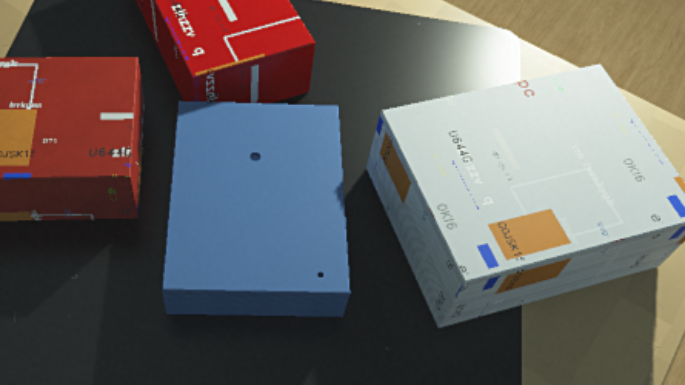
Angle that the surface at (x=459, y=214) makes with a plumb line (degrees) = 90
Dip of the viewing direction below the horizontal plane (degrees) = 55
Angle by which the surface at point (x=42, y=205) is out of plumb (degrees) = 0
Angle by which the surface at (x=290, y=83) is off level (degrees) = 90
